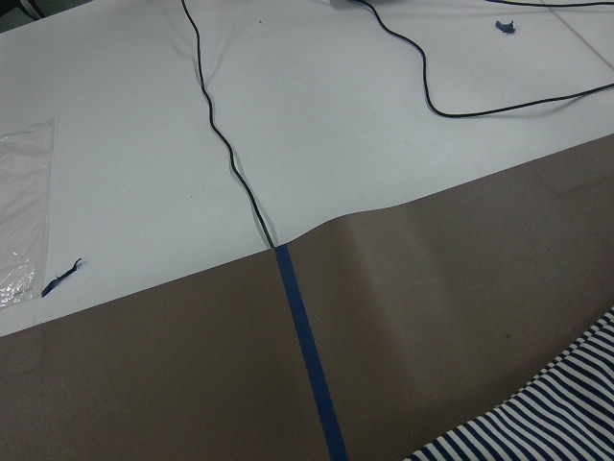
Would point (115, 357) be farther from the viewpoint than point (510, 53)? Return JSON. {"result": false}
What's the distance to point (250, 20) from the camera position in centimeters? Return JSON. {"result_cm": 68}
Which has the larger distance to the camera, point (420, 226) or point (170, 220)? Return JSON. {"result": "point (170, 220)"}
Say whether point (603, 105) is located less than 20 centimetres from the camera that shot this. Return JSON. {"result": false}
